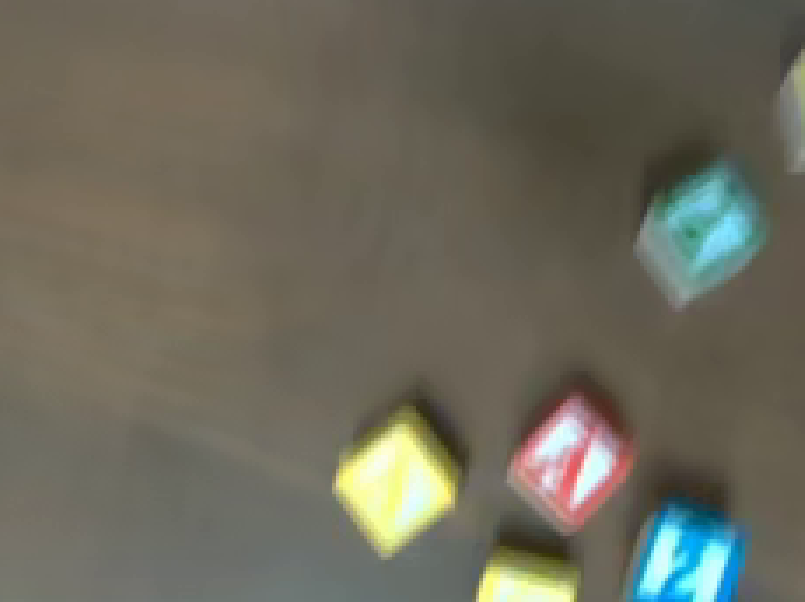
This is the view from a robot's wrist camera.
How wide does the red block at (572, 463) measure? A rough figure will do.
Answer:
It measures about 4 cm.
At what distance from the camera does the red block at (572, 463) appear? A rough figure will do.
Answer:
Its depth is about 37 cm.
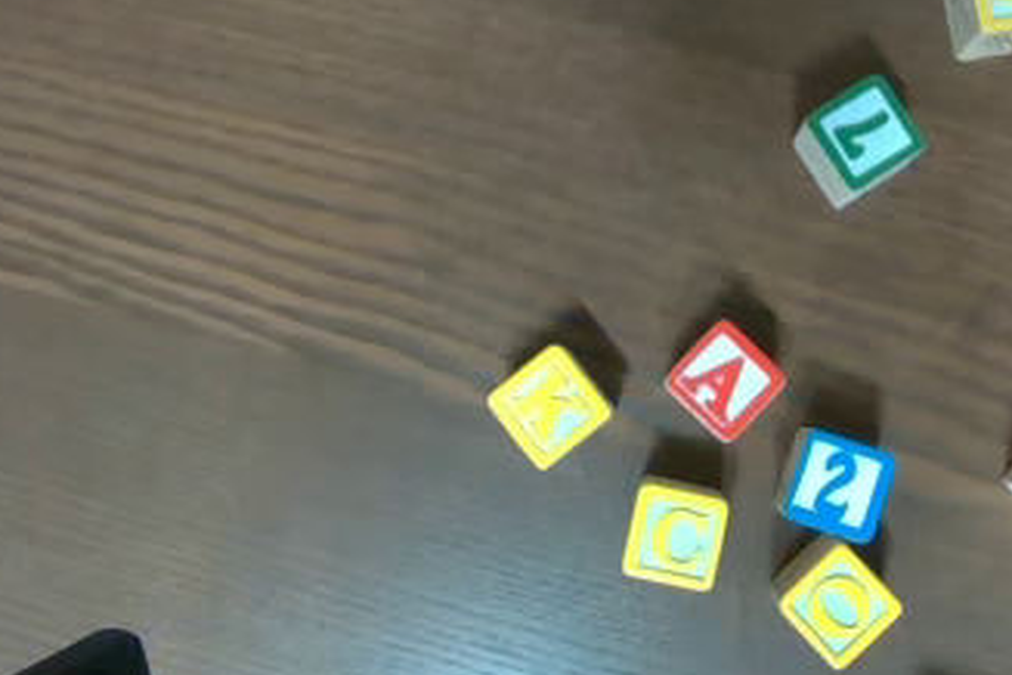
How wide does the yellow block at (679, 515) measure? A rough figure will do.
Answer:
It measures about 3 cm.
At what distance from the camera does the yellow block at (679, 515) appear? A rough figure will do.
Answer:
Its depth is about 32 cm.
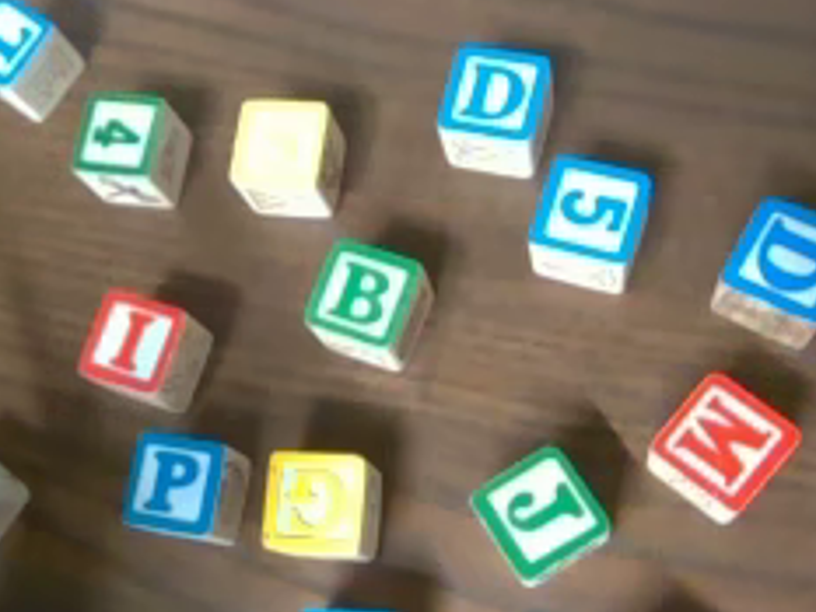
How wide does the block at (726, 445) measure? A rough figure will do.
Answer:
It measures about 3 cm.
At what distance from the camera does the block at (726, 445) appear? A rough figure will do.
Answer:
Its depth is about 31 cm.
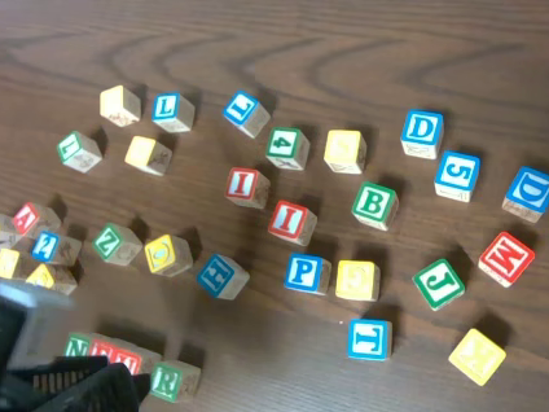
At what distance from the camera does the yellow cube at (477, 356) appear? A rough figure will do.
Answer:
Its depth is about 31 cm.
